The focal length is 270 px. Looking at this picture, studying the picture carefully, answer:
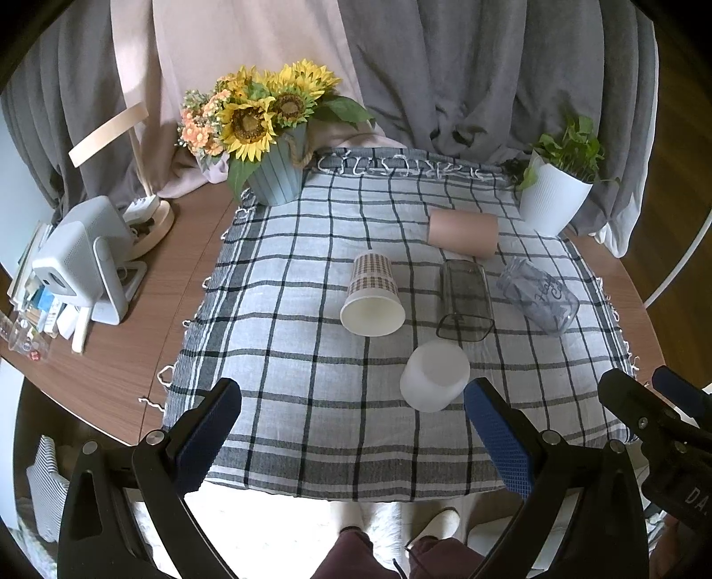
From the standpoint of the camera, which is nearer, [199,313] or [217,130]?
[217,130]

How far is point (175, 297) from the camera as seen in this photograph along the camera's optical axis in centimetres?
37.8

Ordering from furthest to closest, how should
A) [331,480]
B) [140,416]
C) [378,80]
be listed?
[378,80] > [140,416] > [331,480]

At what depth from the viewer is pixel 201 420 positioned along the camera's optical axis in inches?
2.92

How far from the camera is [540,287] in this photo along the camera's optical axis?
0.975ft

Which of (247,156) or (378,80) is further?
(378,80)

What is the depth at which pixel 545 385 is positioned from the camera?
28.2 centimetres

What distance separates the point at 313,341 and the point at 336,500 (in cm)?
18.8

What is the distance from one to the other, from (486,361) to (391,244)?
0.23 meters

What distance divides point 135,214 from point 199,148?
29.5cm

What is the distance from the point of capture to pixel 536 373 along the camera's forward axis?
0.29 metres

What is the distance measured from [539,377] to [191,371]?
45.5cm

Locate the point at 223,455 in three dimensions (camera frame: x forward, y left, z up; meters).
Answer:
(0.245, 0.144, -0.170)

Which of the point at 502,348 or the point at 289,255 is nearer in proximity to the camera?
the point at 502,348

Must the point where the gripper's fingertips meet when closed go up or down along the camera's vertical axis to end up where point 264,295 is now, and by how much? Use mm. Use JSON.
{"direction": "up", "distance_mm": 45}

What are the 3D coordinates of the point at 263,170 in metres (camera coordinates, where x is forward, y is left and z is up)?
(0.416, 0.155, 0.227)

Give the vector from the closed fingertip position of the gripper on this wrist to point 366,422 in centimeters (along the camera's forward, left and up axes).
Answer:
(14.2, -1.4, -9.3)

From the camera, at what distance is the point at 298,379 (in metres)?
0.30

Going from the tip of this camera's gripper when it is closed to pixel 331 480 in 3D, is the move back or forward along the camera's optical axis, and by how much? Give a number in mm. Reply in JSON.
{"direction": "forward", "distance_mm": 106}

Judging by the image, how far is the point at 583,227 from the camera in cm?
45.0

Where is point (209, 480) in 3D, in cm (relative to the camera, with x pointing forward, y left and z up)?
(22.7, 16.0, -19.8)

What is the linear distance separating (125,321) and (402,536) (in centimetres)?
106.5

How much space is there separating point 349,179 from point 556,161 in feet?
1.39

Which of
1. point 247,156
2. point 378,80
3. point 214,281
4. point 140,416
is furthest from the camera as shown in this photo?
point 378,80

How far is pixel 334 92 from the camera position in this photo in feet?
1.39

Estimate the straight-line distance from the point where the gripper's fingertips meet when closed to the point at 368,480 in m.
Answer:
0.18

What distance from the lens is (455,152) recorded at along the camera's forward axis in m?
0.53
